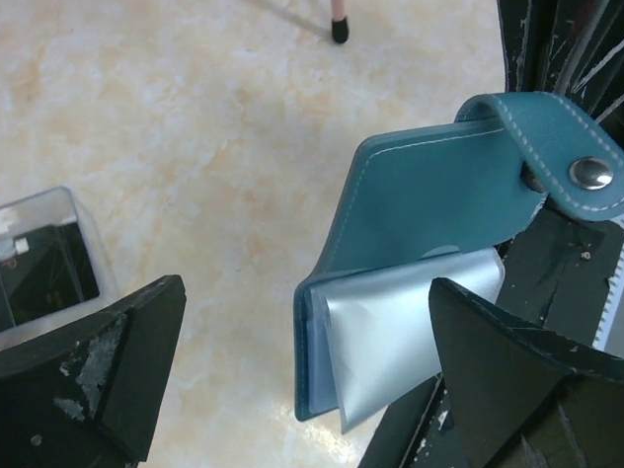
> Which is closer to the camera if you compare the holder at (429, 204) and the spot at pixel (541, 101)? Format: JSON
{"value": "spot at pixel (541, 101)"}
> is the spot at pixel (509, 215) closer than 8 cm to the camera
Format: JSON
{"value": false}
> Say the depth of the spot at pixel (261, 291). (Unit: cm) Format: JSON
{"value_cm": 38.7}
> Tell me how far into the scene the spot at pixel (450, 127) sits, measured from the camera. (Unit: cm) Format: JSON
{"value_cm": 13.0}
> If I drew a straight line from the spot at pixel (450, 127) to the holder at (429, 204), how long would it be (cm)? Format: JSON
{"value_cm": 2.8}
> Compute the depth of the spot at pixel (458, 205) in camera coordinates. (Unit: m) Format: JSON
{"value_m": 0.153}
